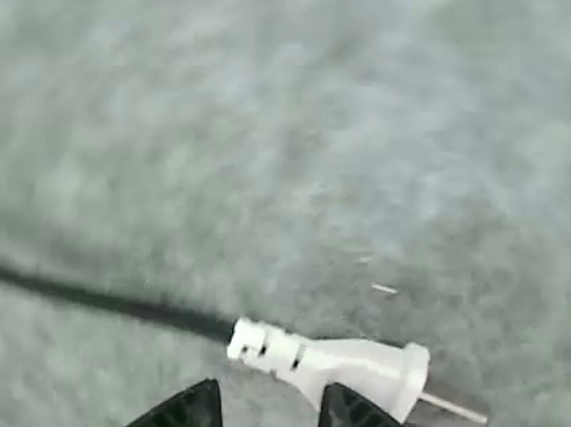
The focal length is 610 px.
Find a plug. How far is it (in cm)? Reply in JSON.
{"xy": [389, 374], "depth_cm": 11.8}
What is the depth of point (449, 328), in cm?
11.8
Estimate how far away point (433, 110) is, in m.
0.10
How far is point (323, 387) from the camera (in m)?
0.12
